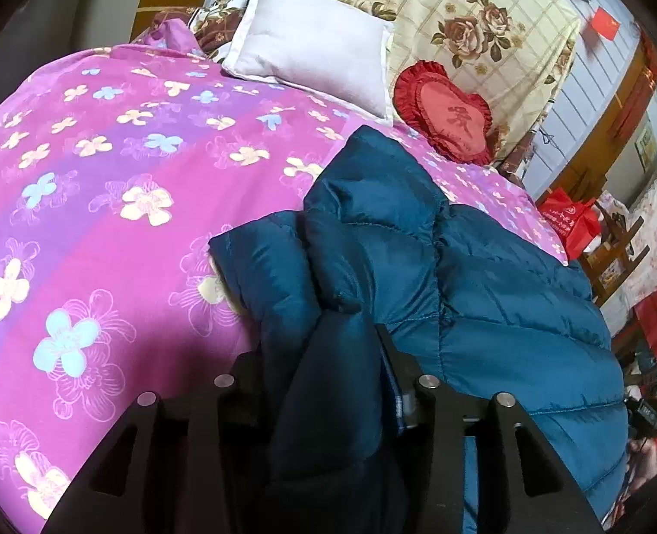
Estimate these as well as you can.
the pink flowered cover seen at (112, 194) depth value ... 133mm
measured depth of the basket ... No basket visible
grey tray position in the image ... Not in view
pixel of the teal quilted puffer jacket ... (479, 289)
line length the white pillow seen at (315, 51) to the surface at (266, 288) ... 563mm
